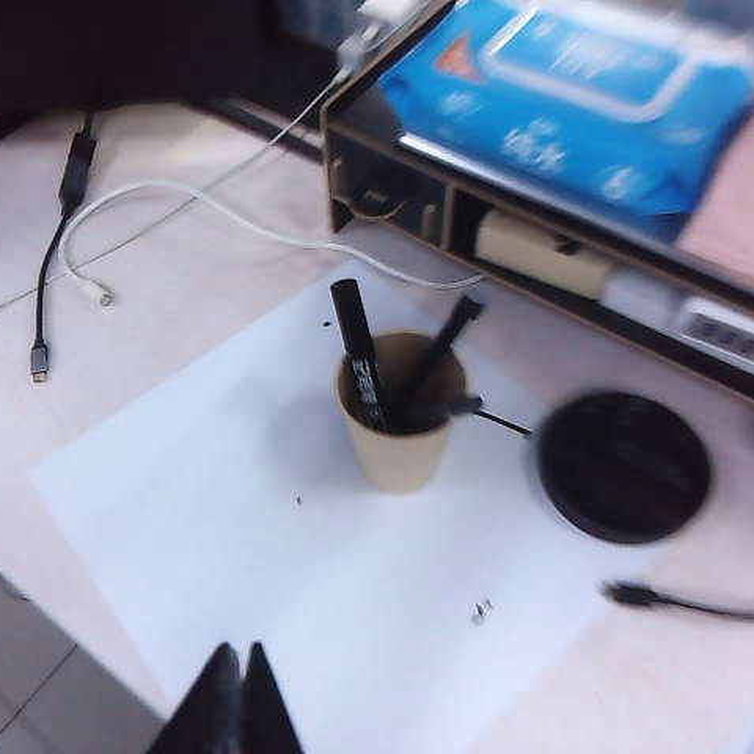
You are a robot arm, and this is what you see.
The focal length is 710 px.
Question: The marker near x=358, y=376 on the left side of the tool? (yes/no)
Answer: no

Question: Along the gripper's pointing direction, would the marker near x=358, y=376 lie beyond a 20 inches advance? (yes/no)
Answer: no

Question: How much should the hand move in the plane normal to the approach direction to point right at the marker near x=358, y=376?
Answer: 1.2 inches right, 5.2 inches down

